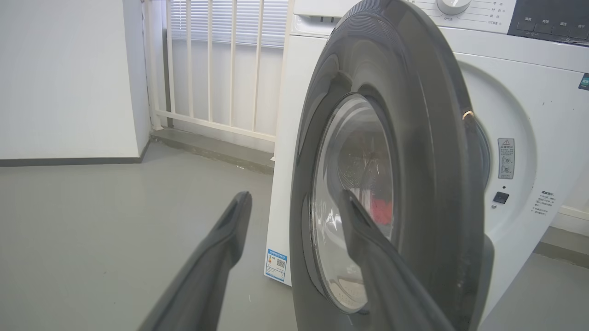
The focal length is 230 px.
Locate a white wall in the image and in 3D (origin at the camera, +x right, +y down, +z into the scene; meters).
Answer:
[59,78], at (-1.356, -0.573, 1.208)

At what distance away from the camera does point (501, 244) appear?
0.458 meters

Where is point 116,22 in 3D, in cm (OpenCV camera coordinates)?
(-102.0, -88.8, 121.0)

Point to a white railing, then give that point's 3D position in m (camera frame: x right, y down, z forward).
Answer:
(210, 65), at (-0.579, -0.774, 1.528)

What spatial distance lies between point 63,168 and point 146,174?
20.32 inches

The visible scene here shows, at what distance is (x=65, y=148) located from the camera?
53.68 inches

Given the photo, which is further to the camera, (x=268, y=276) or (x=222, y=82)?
(x=222, y=82)

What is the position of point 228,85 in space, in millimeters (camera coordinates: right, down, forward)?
(-472, -651, 1571)

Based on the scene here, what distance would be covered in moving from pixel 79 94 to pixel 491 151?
76.35 inches

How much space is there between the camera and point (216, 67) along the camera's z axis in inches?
61.06

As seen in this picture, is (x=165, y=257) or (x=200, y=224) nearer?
(x=165, y=257)

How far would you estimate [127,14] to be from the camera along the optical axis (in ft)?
4.172

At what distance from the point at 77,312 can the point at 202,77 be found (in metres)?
1.516

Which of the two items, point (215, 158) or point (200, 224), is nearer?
point (200, 224)

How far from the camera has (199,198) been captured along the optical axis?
1.225 meters

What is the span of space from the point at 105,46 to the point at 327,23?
147.3cm

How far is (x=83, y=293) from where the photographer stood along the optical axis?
640 millimetres

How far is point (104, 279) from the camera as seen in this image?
0.695 metres

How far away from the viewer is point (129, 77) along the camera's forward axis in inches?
53.69
